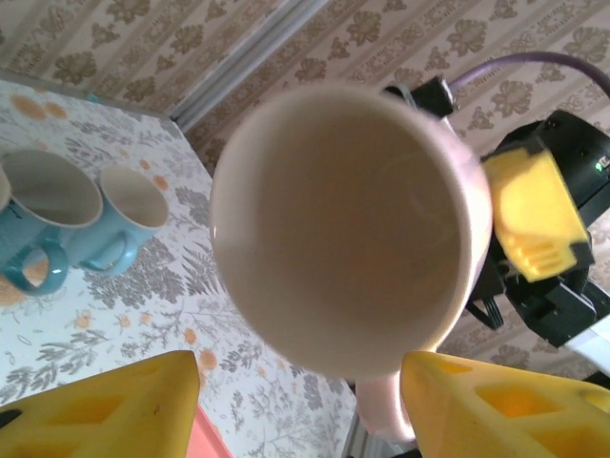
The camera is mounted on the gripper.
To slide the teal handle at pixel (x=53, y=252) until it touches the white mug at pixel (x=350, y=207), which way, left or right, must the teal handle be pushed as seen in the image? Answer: right
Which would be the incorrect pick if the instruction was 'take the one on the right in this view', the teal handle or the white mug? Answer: the teal handle
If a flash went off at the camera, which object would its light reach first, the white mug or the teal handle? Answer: the white mug
